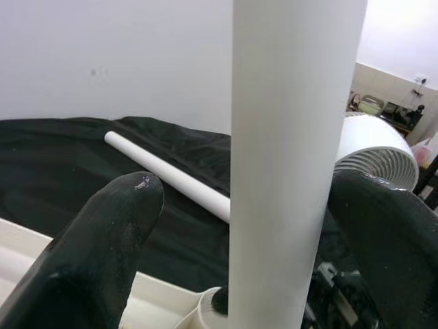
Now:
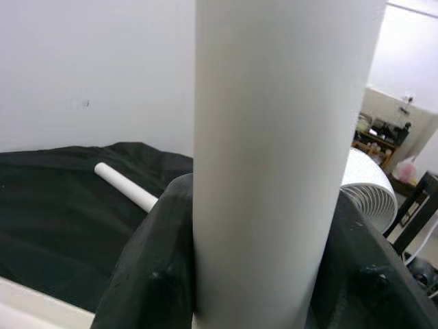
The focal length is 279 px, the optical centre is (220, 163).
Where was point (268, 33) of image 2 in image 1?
out of view
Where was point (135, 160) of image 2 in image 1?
[145, 132]
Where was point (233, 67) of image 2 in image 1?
out of view
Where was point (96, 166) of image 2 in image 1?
[106, 135]
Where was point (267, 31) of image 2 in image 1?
out of view
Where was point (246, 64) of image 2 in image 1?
out of view
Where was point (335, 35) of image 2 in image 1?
out of view
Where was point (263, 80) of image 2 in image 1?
out of view
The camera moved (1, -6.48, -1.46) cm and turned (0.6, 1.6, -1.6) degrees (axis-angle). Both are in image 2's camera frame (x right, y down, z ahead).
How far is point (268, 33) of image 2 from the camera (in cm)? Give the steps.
Same point in image 1: out of view, so can't triangulate
Estimated depth ≈ 5.0 cm
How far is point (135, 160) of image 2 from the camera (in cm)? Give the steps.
Same point in image 1: (145, 132)
Lens distortion: small
With the camera's turn undone = (145, 132) rotated by (-0.6, -1.6, 1.6) degrees = (138, 133)
Parallax in y = 133 - 160 = -27 px
Pixels from centre = 133 - 163 = -30 px
Depth = (focal length * move down - pixels from centre * move ahead) / parallax = (279 * (-6.48) - (-30) * (-1.46)) / (-27) = (-1807.92 - 43.8) / (-27) = -1851.72 / (-27) = 68.6 cm
